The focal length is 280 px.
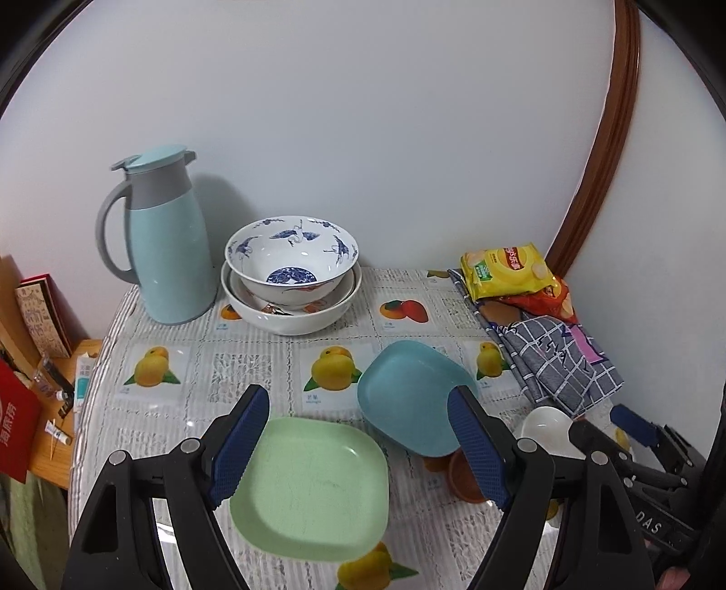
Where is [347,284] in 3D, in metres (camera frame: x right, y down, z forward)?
(-0.014, -0.043, 0.385)

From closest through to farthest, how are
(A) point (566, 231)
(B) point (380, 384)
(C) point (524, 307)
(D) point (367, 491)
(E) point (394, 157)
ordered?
1. (D) point (367, 491)
2. (B) point (380, 384)
3. (E) point (394, 157)
4. (C) point (524, 307)
5. (A) point (566, 231)

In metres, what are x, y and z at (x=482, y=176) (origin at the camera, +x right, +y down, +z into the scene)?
(0.238, -0.268, 0.449)

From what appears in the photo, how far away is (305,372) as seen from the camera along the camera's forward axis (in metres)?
0.333

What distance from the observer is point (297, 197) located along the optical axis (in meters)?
0.415

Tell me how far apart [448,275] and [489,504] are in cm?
44.0

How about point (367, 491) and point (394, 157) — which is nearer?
point (367, 491)

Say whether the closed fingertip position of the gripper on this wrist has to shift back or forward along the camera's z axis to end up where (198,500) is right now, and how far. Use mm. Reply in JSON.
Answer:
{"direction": "back", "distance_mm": 81}

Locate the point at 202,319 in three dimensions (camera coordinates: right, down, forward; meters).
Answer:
(-0.230, 0.006, 0.366)

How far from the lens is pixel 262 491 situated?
8.66 inches

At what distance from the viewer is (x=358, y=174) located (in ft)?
1.350

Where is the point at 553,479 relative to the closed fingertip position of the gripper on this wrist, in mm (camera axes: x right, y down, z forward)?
(55, 11, -77)

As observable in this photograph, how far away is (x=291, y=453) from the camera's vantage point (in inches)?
10.03

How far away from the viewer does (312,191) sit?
1.359 ft

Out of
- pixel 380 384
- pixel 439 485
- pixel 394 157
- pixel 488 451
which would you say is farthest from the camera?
pixel 394 157

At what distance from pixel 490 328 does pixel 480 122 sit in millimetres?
372

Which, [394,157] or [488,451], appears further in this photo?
[394,157]

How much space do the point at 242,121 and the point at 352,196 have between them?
0.725ft

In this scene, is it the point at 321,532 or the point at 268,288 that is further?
the point at 268,288

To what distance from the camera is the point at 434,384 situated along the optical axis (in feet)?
1.136

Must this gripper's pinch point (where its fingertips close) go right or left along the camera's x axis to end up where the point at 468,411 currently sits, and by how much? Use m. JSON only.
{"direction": "right", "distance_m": 0.041}

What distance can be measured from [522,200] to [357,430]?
572mm

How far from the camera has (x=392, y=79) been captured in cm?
30.4

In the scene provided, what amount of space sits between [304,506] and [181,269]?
31.6cm

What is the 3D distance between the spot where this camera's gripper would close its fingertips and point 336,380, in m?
0.209

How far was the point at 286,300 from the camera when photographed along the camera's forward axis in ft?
1.064

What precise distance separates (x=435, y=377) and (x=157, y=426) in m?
0.352
